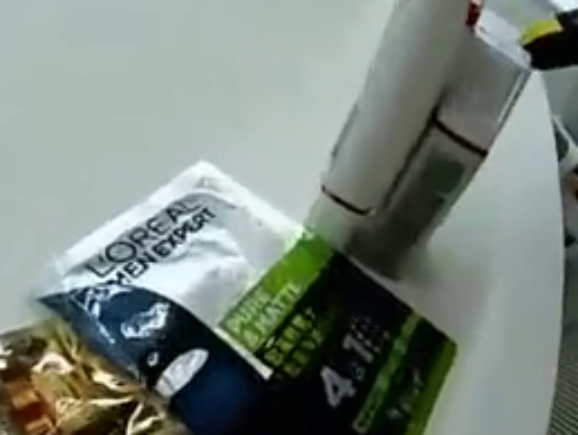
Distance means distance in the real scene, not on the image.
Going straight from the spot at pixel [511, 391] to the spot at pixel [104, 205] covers 8.7 inches.
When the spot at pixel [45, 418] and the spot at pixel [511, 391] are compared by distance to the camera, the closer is the spot at pixel [45, 418].
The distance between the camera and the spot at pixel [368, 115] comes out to 7.2 inches.
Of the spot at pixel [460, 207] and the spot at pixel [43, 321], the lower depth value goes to the spot at pixel [43, 321].
